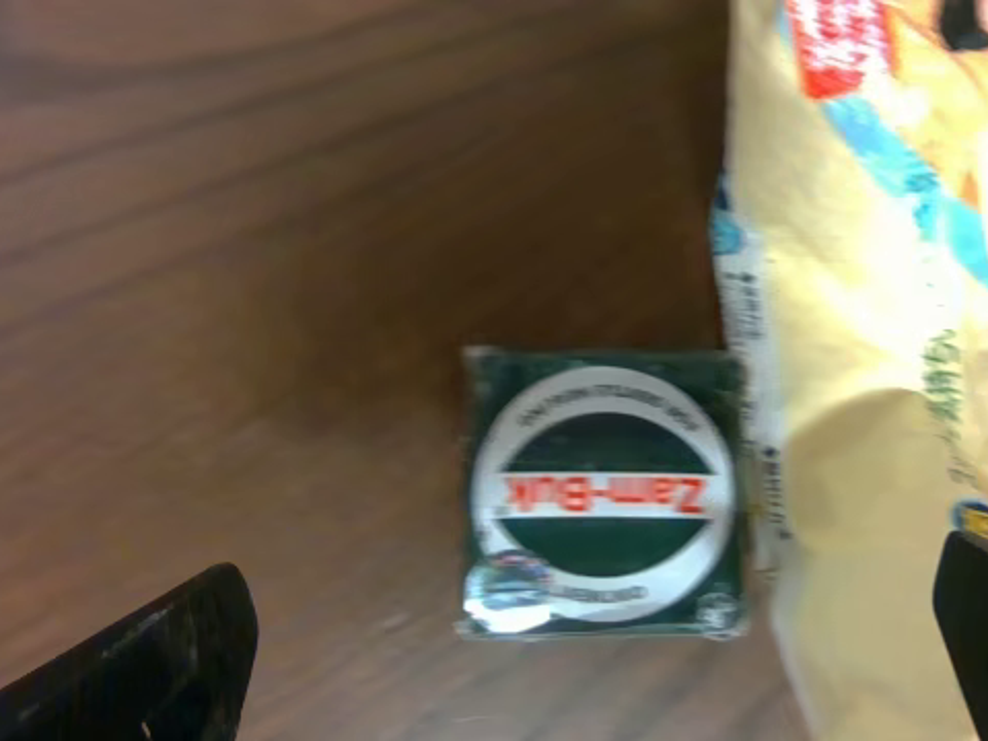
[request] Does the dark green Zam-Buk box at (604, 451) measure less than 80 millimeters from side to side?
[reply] yes
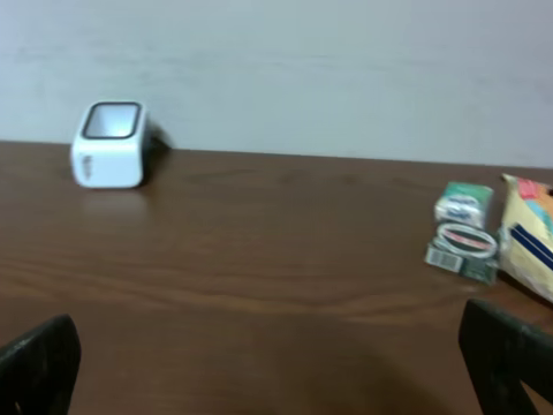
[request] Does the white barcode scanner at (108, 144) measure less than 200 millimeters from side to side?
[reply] yes
